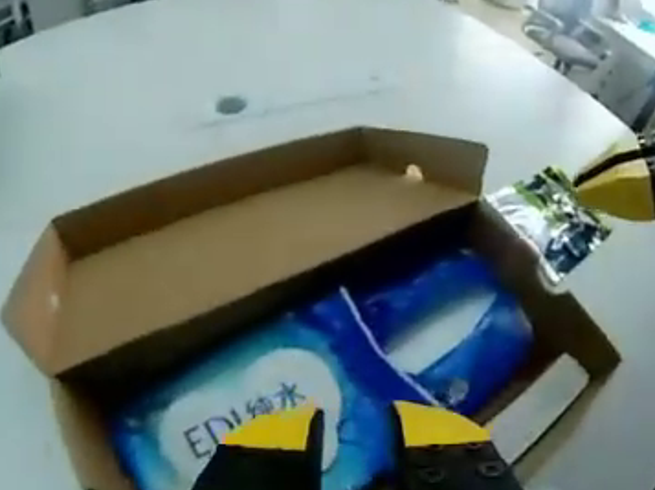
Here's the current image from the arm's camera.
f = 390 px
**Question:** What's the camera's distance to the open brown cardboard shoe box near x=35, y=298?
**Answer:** 17.5 cm

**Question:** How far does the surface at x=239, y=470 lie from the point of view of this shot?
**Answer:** 7.0 cm

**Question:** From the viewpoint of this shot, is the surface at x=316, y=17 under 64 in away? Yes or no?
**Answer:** yes

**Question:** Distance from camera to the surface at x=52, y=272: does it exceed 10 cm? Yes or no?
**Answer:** yes

